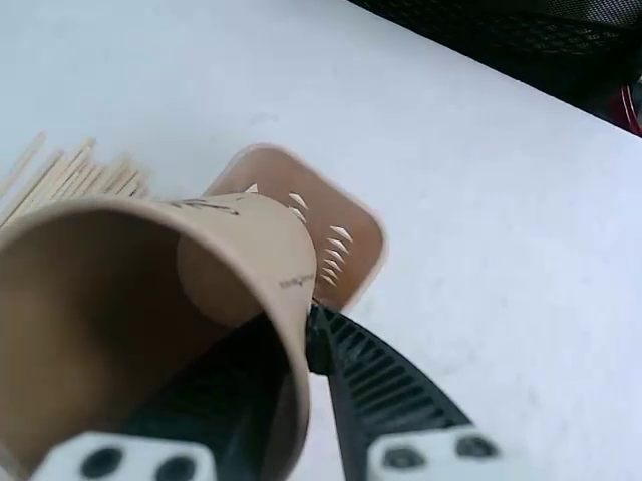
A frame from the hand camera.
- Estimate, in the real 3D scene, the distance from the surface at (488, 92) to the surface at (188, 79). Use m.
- 0.264 meters
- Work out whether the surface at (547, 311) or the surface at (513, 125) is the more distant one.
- The surface at (513, 125)
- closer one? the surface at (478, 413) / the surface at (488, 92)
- The surface at (478, 413)
